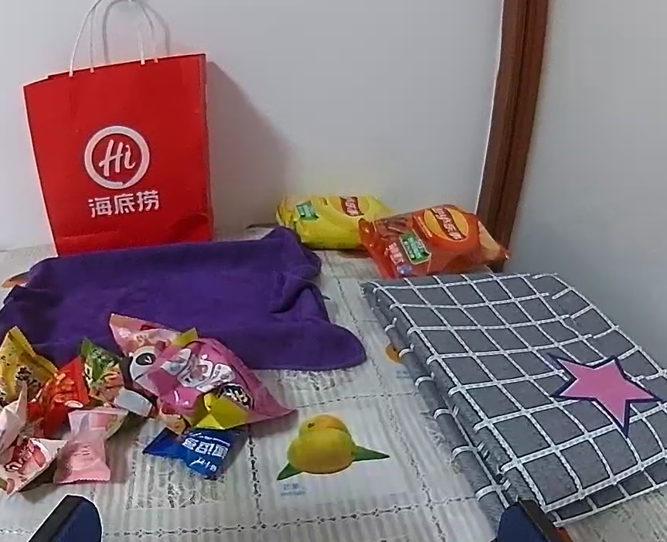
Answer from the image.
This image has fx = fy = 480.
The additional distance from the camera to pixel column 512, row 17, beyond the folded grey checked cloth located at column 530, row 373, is 23 centimeters.
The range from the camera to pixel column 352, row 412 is 40 centimeters.
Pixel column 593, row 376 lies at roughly 42 centimeters from the camera.
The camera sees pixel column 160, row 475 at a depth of 31 centimeters.
